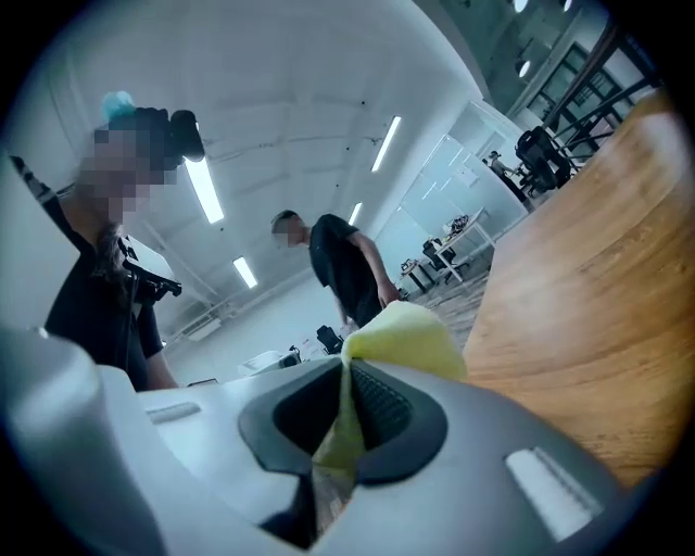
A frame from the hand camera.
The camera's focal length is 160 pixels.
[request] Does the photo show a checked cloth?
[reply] No
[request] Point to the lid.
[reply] I can't find the lid in this picture.
